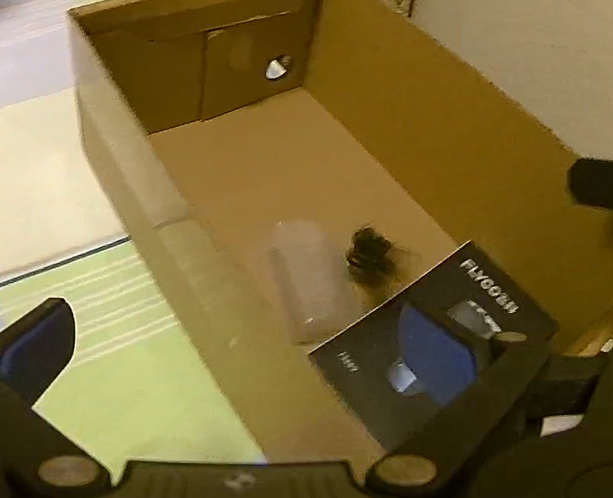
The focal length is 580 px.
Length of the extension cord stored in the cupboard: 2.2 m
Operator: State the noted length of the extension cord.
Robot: 2.2 m
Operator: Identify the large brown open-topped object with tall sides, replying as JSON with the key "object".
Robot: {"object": "cardboard box"}
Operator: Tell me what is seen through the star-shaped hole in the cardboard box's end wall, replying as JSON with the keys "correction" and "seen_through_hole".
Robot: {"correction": "The hole is round, not star-shaped.", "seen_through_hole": "something bright or whitish, not clear enough to identify"}
Operator: Determine whether the black FLYCO carton @ x=432, y=350 is positioned at a distance of less than 30cm from the camera.
Robot: yes
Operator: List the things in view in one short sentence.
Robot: An open cardboard box holds a black printed carton, a clear plastic item and a small dark bundle, with a green and white striped surface beside it and gripper fingers in front.
